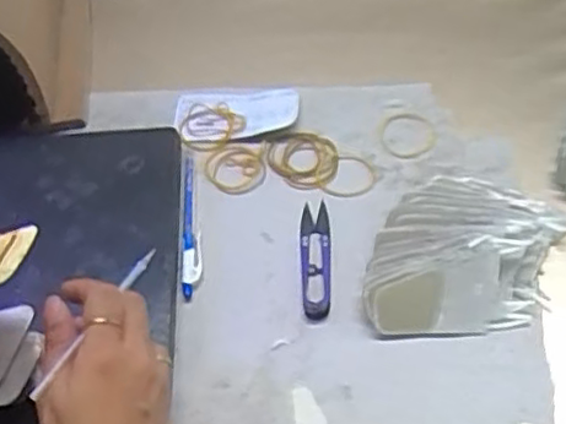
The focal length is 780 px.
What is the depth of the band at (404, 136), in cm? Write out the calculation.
Edges: (378, 136), (436, 136)
True size across the line of sight ≈ 4.6 cm
Size in pixels = 436 - 378 = 58 px
Distance = focal length * true size / size in pixels = 780 * 4.6 / 58 = 61.9 cm
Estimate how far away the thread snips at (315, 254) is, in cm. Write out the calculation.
Edges: (307, 203), (312, 322)
True size across the line of sight ≈ 8.6 cm
Size in pixels = sqrt((312 - 307)^2 + (322 - 203)^2) = 119 px
Distance = focal length * true size / size in pixels = 780 * 8.6 / 119 = 56.4 cm
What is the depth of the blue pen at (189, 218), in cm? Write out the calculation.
Edges: (190, 154), (190, 301)
True size across the line of sight ≈ 11.1 cm
Size in pixels = 301 - 154 = 147 px
Distance = focal length * true size / size in pixels = 780 * 11.1 / 147 = 58.9 cm
